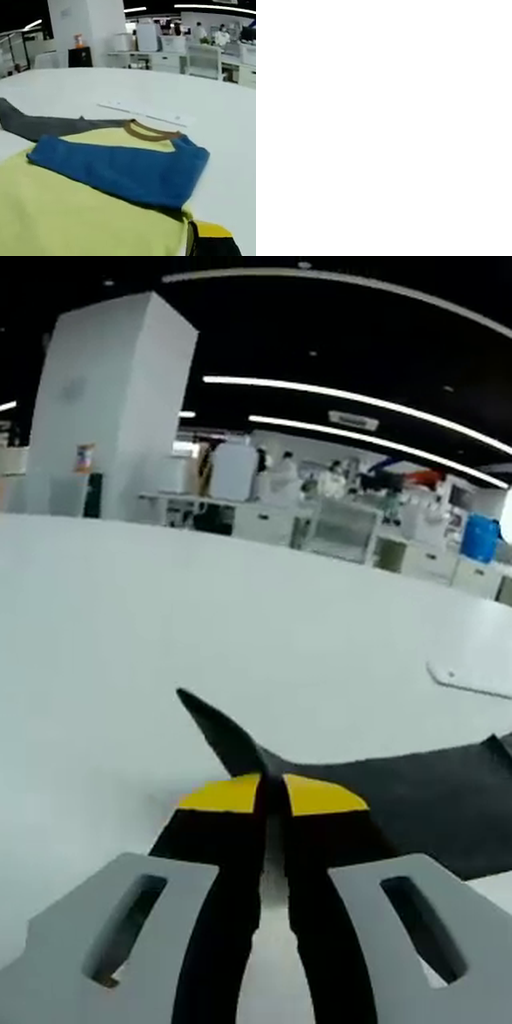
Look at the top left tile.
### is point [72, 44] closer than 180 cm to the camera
No.

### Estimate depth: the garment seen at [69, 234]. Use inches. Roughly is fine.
7 in.

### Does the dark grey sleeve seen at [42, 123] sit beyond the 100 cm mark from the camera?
No.

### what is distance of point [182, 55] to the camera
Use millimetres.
2152 mm.

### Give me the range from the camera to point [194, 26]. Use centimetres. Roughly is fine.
588 cm.

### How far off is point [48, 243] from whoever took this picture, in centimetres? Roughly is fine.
17 cm.

